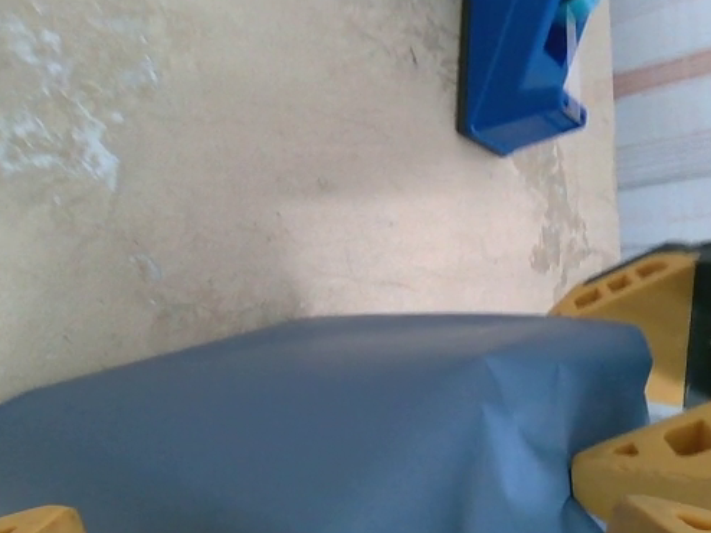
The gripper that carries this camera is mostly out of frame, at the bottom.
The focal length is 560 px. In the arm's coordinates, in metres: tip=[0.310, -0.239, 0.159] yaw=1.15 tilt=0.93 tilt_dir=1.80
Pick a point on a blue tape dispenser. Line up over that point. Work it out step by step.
Blue tape dispenser: at (514, 66)
Going straight down, the gripper lands at: (320, 519)
Offset right in the picture ≈ 0.257 m
Offset up in the picture ≈ 0.208 m
Picture right, in the arm's axes = (cos(yaw), sin(yaw)) = (cos(1.15), sin(1.15)) = (0.408, 0.913)
Picture up, in the arm's axes = (-sin(yaw), cos(yaw)) = (-0.913, 0.408)
Move = offset right × picture right + offset up × picture up = 0.257 × (0.408, 0.913) + 0.208 × (-0.913, 0.408) = (-0.085, 0.320) m
Target = tip + move = (0.310, -0.239) + (-0.085, 0.320) = (0.225, 0.081) m
Distance to move = √((-0.085)² + 0.320²) = 0.331 m
Lined up before the move (within 0.02 m)? 0.331 ≥ 0.02, so no
